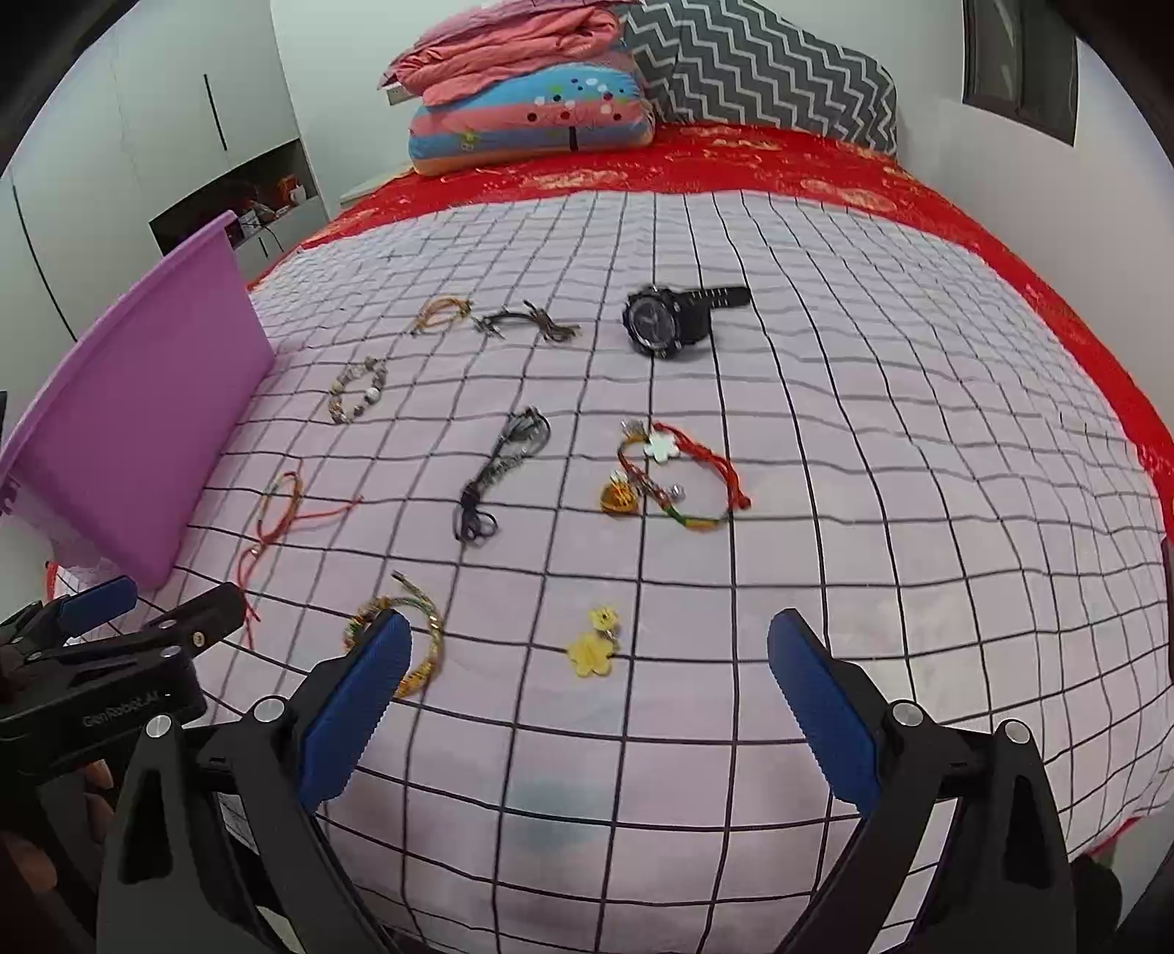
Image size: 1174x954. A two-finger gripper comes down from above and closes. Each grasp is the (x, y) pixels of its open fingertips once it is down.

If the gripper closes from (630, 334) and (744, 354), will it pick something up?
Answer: No

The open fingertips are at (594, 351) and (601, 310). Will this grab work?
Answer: No

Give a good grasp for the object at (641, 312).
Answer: [[613, 318], [721, 338]]

